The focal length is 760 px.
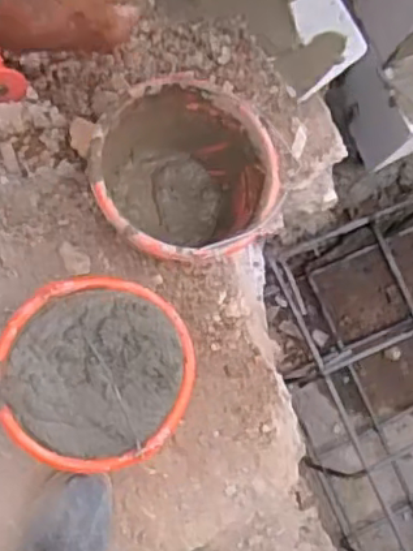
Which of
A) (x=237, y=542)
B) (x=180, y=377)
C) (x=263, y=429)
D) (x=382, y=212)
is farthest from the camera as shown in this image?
(x=382, y=212)

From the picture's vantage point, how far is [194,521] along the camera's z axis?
42.04 inches

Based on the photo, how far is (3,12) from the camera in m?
0.636

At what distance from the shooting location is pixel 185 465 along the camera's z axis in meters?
1.072

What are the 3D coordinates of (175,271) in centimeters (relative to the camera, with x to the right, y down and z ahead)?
(-4.6, -0.4, 112.6)

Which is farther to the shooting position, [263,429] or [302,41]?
[263,429]

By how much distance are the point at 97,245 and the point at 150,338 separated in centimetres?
23.2

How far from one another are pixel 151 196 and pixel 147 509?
0.450m

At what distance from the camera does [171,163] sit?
3.792 ft

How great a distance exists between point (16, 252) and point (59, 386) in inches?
10.66

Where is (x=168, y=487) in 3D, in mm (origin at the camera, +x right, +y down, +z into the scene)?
(-54, 306, 1062)

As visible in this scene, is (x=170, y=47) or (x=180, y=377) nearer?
(x=180, y=377)

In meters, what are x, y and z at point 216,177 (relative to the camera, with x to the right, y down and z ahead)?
(0.015, -0.139, 1.121)

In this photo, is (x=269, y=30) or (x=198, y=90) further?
(x=198, y=90)

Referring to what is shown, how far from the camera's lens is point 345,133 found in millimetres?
1360

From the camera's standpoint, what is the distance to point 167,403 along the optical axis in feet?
3.083

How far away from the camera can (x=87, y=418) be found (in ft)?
3.018

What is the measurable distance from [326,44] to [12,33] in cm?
36.3

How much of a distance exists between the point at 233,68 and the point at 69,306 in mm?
481

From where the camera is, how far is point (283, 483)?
1126mm

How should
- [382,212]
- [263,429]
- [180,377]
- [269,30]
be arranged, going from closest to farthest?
1. [269,30]
2. [180,377]
3. [263,429]
4. [382,212]

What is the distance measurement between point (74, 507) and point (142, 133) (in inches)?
20.77

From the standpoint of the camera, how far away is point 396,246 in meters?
1.947
